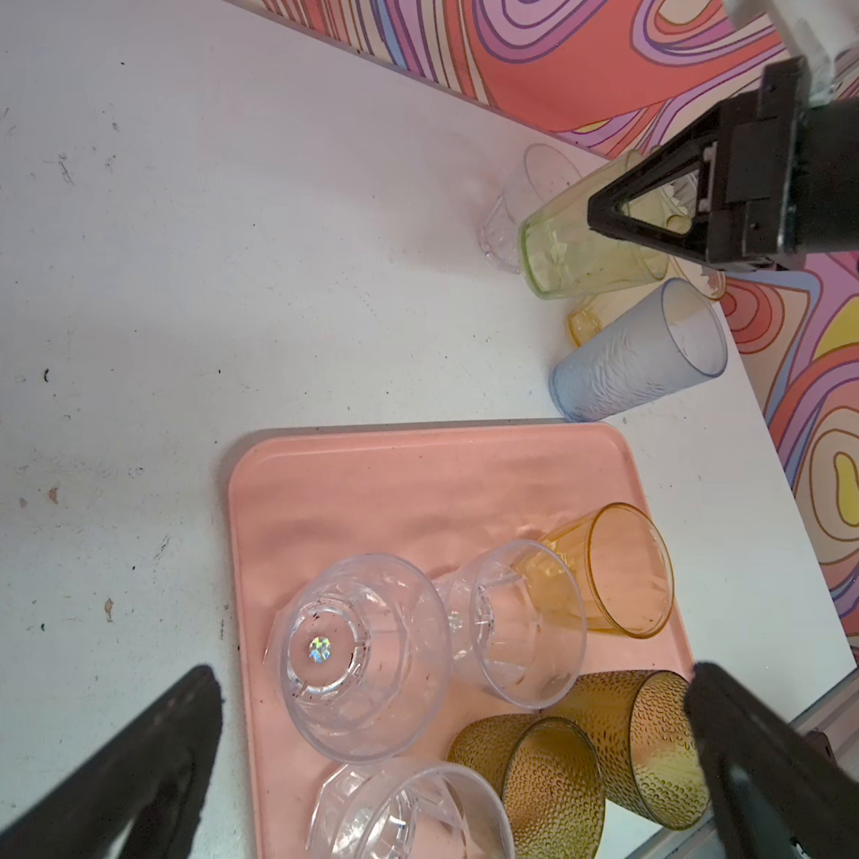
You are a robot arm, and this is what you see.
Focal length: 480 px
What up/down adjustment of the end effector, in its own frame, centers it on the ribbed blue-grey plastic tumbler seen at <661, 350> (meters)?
Shift 0.03 meters down.
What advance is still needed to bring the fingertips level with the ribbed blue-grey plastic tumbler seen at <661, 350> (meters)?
It's 0.29 meters.
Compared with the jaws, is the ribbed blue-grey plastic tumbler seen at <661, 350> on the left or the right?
Right, no doubt.
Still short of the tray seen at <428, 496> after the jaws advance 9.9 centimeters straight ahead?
yes
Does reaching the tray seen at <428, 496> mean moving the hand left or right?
left
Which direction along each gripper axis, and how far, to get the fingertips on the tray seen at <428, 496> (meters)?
Shift 0.02 meters left, 0.12 meters down and 0.24 meters forward.
